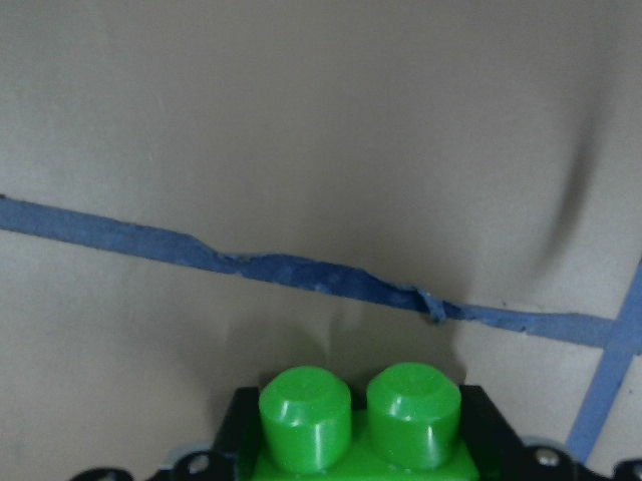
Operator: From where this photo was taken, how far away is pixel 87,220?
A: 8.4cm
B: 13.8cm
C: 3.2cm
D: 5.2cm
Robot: B
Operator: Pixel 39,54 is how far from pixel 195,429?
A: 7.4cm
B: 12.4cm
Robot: B
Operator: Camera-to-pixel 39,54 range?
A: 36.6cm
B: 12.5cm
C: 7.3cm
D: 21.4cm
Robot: B
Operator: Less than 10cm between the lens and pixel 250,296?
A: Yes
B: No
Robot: B
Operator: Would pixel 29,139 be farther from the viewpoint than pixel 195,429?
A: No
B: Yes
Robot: A
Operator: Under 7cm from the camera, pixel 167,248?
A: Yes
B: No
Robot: B
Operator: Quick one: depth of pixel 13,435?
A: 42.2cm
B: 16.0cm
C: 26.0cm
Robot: B
